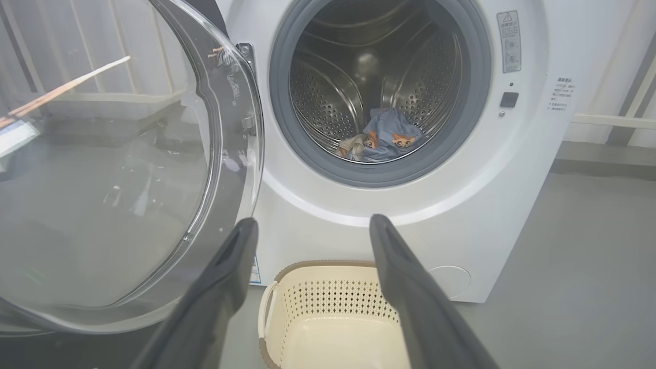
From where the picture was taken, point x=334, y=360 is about 53.4 centimetres away.
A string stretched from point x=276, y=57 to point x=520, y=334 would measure 68.7 centimetres.
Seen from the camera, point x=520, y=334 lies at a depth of 56.5 centimetres.
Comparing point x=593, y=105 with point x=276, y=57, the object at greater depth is point x=593, y=105.
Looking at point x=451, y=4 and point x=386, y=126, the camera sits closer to point x=451, y=4.
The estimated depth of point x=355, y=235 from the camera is 54.6 centimetres.
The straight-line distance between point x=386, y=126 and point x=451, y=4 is 24.7 centimetres.
